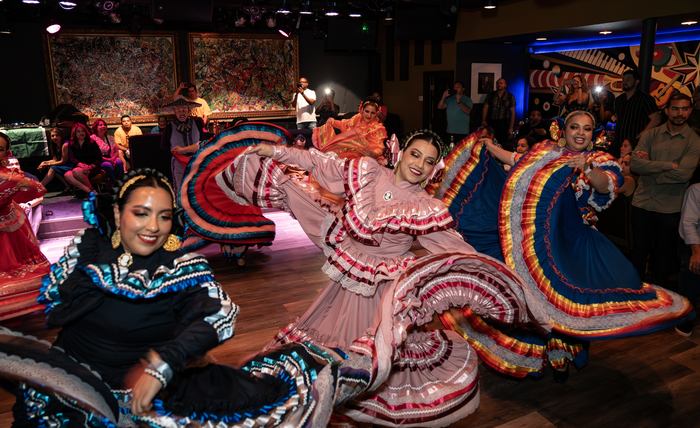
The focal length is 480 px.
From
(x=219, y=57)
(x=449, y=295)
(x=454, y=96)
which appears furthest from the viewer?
(x=219, y=57)

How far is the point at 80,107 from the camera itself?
419 inches

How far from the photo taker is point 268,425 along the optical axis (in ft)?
5.00

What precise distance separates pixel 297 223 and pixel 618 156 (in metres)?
4.24

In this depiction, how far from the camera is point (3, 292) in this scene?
135 inches

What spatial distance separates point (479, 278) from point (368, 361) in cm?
73

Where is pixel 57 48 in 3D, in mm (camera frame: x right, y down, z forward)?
(-6241, -3543, 10266)

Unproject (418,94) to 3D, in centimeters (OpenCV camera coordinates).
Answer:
(172, -298, 1205)

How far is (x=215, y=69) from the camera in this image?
11938mm

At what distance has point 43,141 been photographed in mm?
8250

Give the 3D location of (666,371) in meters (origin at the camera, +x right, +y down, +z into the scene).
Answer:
(2.05, 1.02, 3.11)

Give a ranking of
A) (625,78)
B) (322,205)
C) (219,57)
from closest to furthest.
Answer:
(322,205) → (625,78) → (219,57)

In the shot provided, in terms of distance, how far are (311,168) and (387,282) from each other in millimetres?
776

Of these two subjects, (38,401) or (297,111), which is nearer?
(38,401)

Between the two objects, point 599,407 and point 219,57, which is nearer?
point 599,407

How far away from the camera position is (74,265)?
1.55 metres

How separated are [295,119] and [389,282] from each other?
439 inches

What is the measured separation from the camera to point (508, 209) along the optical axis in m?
2.90

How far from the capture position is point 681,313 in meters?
2.53

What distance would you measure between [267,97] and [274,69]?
2.36ft

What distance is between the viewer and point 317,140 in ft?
16.2

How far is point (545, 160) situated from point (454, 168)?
2.45 feet

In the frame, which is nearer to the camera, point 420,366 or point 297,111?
point 420,366
